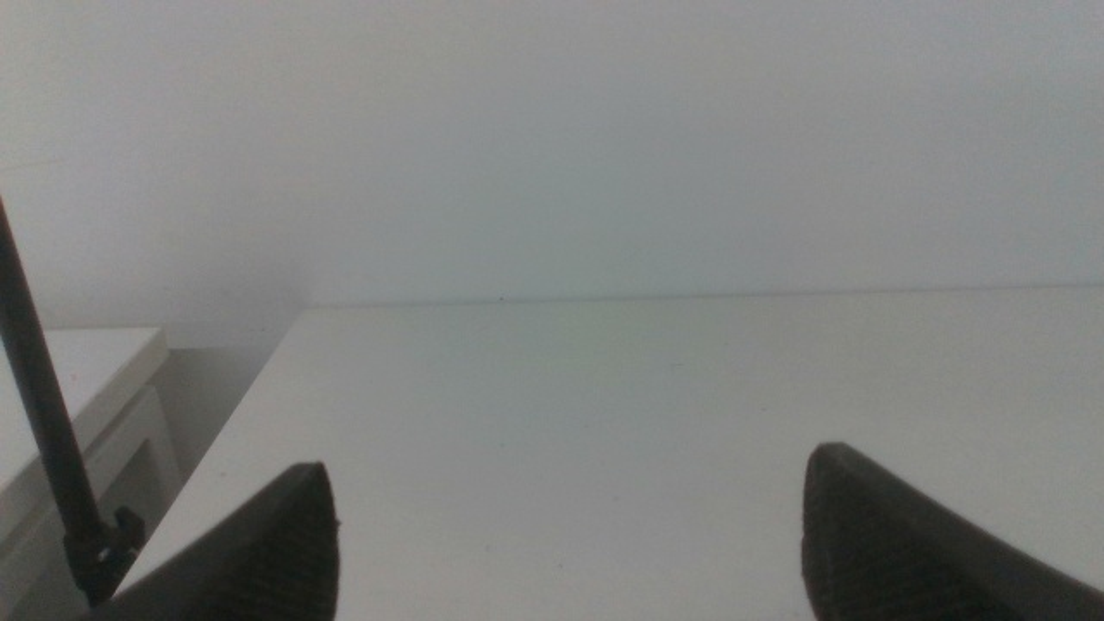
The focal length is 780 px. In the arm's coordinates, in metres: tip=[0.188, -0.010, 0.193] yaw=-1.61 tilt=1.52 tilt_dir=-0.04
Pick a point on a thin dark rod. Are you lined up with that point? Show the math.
Thin dark rod: pixel (43, 406)
Where the gripper would land if lowered straight down: below the picture
Error right in the picture ≈ -0.285 m
Error up in the picture ≈ 0.283 m
Picture right, in the arm's axes = (cos(yaw), sin(yaw)) = (cos(-1.61), sin(-1.61)) = (-0.039, -0.999)
Picture up, in the arm's axes = (-sin(yaw), cos(yaw)) = (0.999, -0.039)
Move = error right * picture right + error up * picture up = -0.285 * (-0.039, -0.999) + 0.283 * (0.999, -0.039) = (0.294, 0.274) m
Goal = tip + move = (0.188, -0.010) + (0.294, 0.274) = (0.482, 0.264) m
Distance to move = sqrt(0.294^2 + 0.274^2) = 0.402 m
Lined up (within 0.02 m)? 0.402 >= 0.02, so no
